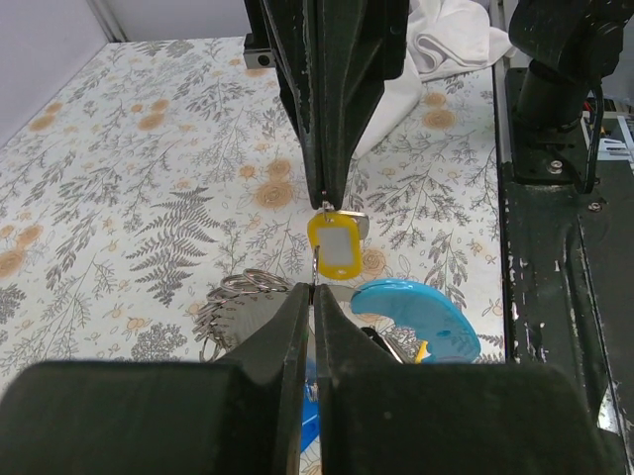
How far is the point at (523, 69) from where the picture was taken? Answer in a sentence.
The distance between the camera and the point at (523, 69) comes out to 48.4 cm.
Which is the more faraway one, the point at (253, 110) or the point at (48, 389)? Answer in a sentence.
Comparing the point at (48, 389) and the point at (253, 110), the more distant object is the point at (253, 110).
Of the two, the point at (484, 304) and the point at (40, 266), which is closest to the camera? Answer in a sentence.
The point at (484, 304) and the point at (40, 266) differ in depth, and the closer of them is the point at (484, 304).
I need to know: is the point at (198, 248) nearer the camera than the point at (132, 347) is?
No
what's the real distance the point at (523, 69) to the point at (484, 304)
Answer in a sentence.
The distance of the point at (523, 69) from the point at (484, 304) is about 34.1 cm.
